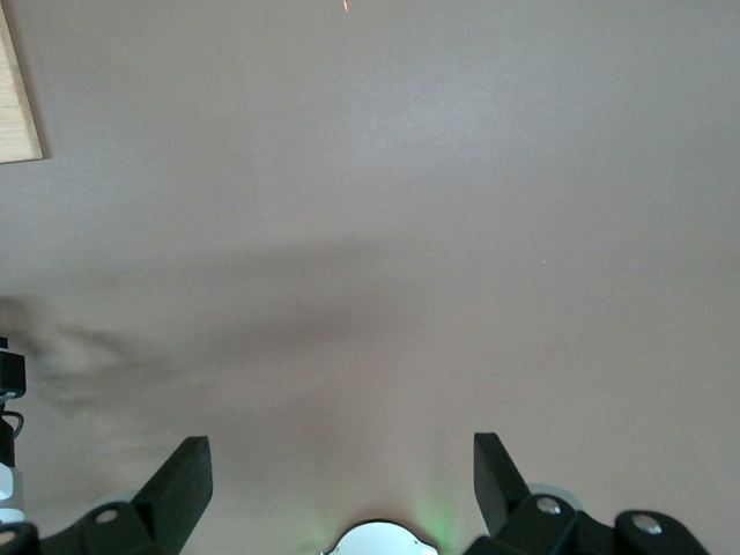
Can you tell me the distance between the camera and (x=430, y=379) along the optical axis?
64.8 cm

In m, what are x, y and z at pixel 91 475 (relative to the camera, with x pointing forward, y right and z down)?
(0.692, -0.439, 0.307)

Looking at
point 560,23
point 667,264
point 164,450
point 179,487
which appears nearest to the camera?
point 179,487

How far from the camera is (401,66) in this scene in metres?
0.55

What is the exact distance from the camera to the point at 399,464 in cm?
68.2

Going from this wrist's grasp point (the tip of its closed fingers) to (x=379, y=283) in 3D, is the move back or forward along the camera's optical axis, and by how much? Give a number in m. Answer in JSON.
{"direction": "forward", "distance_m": 0.451}

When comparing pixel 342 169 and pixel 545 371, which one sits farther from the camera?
pixel 545 371

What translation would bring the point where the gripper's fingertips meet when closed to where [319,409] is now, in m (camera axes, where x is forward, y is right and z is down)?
(0.497, -0.068, 0.133)

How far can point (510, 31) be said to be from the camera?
53.8cm

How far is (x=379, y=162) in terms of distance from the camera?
576mm

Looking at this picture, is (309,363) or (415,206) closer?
(415,206)

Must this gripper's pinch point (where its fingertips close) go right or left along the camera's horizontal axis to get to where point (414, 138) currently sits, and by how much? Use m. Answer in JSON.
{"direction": "right", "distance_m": 0.064}

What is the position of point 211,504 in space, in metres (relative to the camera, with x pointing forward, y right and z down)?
(0.702, -0.256, 0.357)

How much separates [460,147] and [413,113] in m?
0.07

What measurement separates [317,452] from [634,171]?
0.59 meters

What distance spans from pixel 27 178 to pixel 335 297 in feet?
1.43

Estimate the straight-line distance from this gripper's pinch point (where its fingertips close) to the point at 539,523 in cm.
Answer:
8.1

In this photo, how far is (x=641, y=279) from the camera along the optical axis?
60.9 centimetres

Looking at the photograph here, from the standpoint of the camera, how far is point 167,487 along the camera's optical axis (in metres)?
0.12

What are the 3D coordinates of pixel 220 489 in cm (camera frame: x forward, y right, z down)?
(69.5, -23.9, 32.9)

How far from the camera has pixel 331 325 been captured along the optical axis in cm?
63.0

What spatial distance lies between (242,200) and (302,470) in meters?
0.41

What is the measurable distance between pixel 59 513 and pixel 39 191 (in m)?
0.51

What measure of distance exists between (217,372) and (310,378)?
13.5 centimetres

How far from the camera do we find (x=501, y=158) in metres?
0.57

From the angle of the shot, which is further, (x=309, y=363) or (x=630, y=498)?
(x=630, y=498)

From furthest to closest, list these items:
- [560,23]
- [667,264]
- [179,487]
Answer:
[667,264]
[560,23]
[179,487]
